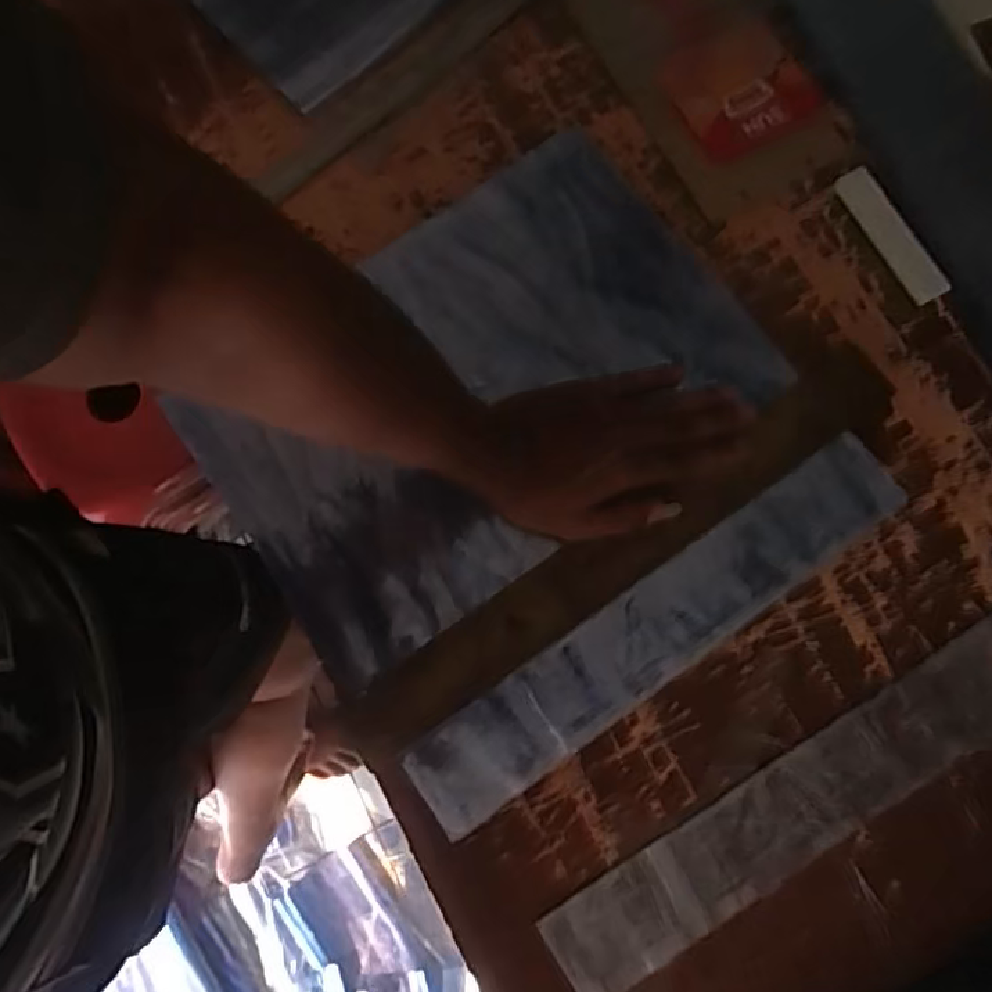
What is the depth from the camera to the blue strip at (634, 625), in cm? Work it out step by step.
Opposite edges: (427, 804), (876, 458)
True size across the view ≈ 38.0 cm
Size in the image = √((876 − 427)² + (804 − 458)²) = 567 px
Focal length ≈ 780 px
Distance = focal length × true size ÷ size in the image = 780 × 38.0 ÷ 567 = 52.3 cm
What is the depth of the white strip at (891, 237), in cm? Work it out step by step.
Opposite edges: (846, 173), (936, 299)
True size across the view ≈ 11.7 cm
Size in the image = √((936 − 846)² + (299 − 173)²) = 155 px
Distance = focal length × true size ÷ size in the image = 780 × 11.7 ÷ 155 = 58.9 cm
